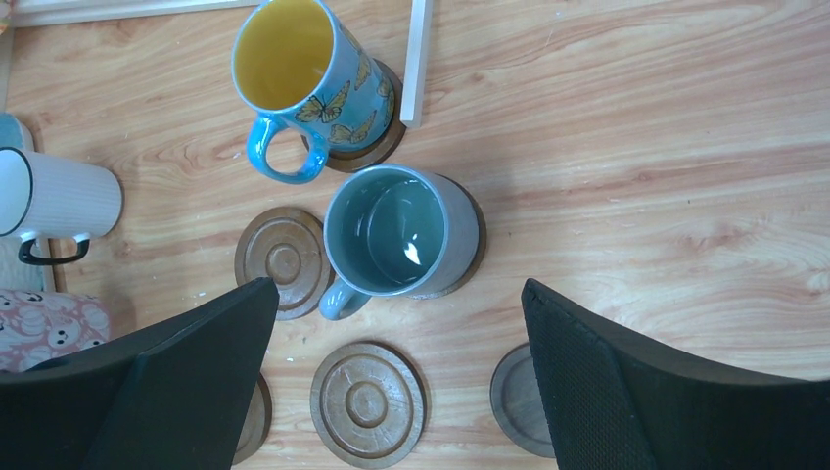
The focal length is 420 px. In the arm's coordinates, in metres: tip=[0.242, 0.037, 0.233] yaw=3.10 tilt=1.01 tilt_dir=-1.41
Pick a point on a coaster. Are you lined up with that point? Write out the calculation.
Coaster: at (367, 391)
Going straight down, the gripper lands at: (485, 283)
Gap right in the picture ≈ -0.106 m
Gap up in the picture ≈ -0.096 m
Picture right, in the arm's axes = (cos(yaw), sin(yaw)) = (cos(3.10), sin(3.10)) = (-0.999, 0.042)
Picture up, in the arm's axes = (-sin(yaw), cos(yaw)) = (-0.042, -0.999)
Move = gap right × picture right + gap up × picture up = -0.106 × (-0.999, 0.042) + (-0.096) × (-0.042, -0.999) = (0.110, 0.091) m
New position = tip + move = (0.242, 0.037) + (0.110, 0.091) = (0.352, 0.128) m
Distance to move = √(0.110² + 0.091²) = 0.143 m
Lined up (within 0.02 m)? 0.143 ≥ 0.02, so no
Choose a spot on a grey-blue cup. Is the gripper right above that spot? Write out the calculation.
Grey-blue cup: at (401, 220)
Going straight down, the gripper lands at: (485, 283)
Gap right in the picture ≈ -0.069 m
Gap up in the picture ≈ 0.054 m
Picture right, in the arm's axes = (cos(yaw), sin(yaw)) = (cos(3.10), sin(3.10)) = (-0.999, 0.042)
Picture up, in the arm's axes = (-sin(yaw), cos(yaw)) = (-0.042, -0.999)
Move = gap right × picture right + gap up × picture up = -0.069 × (-0.999, 0.042) + 0.054 × (-0.042, -0.999) = (0.067, -0.057) m
New position = tip + move = (0.242, 0.037) + (0.067, -0.057) = (0.309, -0.020) m
Distance to move = √(0.067² + (-0.057)²) = 0.088 m
Lined up (within 0.02 m)? 0.088 ≥ 0.02, so no
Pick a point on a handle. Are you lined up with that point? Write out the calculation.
Handle: at (341, 303)
Going straight down, the gripper lands at: (485, 283)
Gap right in the picture ≈ -0.092 m
Gap up in the picture ≈ -0.014 m
Picture right, in the arm's axes = (cos(yaw), sin(yaw)) = (cos(3.10), sin(3.10)) = (-0.999, 0.042)
Picture up, in the arm's axes = (-sin(yaw), cos(yaw)) = (-0.042, -0.999)
Move = gap right × picture right + gap up × picture up = -0.092 × (-0.999, 0.042) + (-0.014) × (-0.042, -0.999) = (0.092, 0.010) m
New position = tip + move = (0.242, 0.037) + (0.092, 0.010) = (0.334, 0.047) m
Distance to move = √(0.092² + 0.010²) = 0.093 m
Lined up (within 0.02 m)? 0.093 ≥ 0.02, so no
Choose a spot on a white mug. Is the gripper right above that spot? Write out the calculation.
White mug: at (59, 191)
Going straight down, the gripper lands at: (485, 283)
Gap right in the picture ≈ -0.415 m
Gap up in the picture ≈ 0.090 m
Picture right, in the arm's axes = (cos(yaw), sin(yaw)) = (cos(3.10), sin(3.10)) = (-0.999, 0.042)
Picture up, in the arm's axes = (-sin(yaw), cos(yaw)) = (-0.042, -0.999)
Move = gap right × picture right + gap up × picture up = -0.415 × (-0.999, 0.042) + 0.090 × (-0.042, -0.999) = (0.411, -0.107) m
New position = tip + move = (0.242, 0.037) + (0.411, -0.107) = (0.653, -0.070) m
Distance to move = √(0.411² + (-0.107)²) = 0.425 m
Lined up (within 0.02 m)? 0.425 ≥ 0.02, so no
